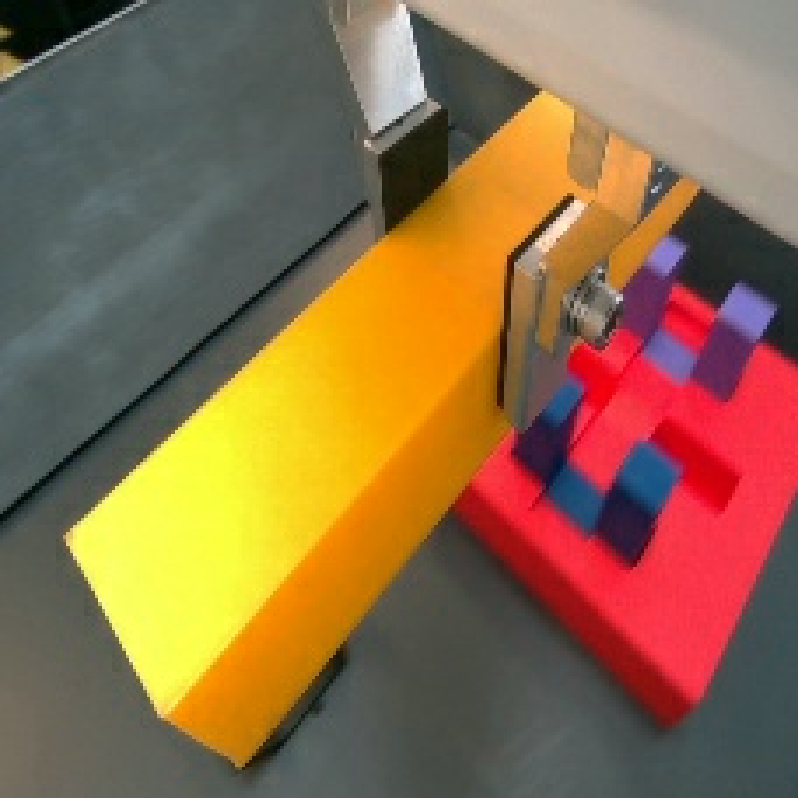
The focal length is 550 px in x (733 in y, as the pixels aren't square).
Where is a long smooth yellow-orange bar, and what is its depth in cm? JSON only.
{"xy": [236, 561], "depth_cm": 10.5}
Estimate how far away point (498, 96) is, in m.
0.582
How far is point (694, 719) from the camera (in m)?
0.372
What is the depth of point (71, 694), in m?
0.385
